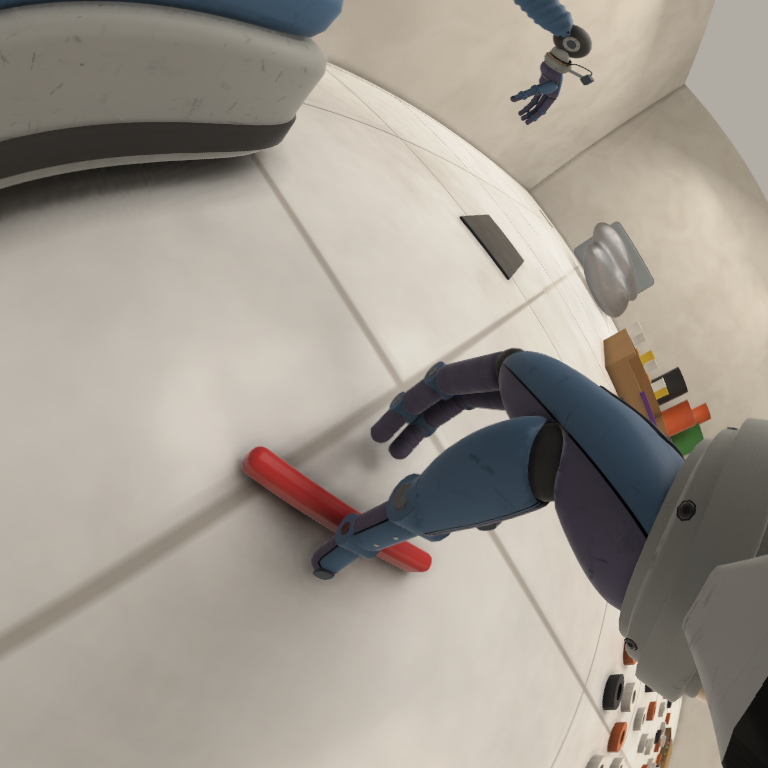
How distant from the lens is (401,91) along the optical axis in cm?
102.7

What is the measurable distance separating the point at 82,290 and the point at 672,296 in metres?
4.18

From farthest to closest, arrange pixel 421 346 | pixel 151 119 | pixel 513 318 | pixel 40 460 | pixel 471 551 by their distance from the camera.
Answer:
pixel 513 318
pixel 421 346
pixel 471 551
pixel 151 119
pixel 40 460

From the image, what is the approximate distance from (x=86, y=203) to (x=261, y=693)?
317 mm

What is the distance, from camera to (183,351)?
161 millimetres

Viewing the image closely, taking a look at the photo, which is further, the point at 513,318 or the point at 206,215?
the point at 513,318

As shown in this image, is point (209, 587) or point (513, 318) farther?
point (513, 318)

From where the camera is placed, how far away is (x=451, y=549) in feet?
0.74

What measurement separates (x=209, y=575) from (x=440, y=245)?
1.547 ft

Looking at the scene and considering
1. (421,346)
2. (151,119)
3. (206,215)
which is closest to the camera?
(151,119)

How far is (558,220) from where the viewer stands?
3.03m

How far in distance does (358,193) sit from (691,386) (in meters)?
4.27

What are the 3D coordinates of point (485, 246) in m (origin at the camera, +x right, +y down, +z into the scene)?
(0.199, -0.270, 0.589)

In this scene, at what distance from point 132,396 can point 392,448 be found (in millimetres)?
155

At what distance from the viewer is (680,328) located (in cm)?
257.2

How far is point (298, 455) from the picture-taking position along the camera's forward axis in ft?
0.60

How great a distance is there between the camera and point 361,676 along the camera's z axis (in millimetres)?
139

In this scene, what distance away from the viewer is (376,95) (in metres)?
0.81

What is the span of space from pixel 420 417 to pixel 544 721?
38.6 cm

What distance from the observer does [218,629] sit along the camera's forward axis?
0.367 ft

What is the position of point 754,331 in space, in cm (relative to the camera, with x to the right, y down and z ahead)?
(411.1, -58.3, 194.0)

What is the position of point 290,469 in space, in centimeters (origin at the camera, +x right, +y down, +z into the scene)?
(-4.6, 4.2, 15.4)

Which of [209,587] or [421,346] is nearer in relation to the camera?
[209,587]
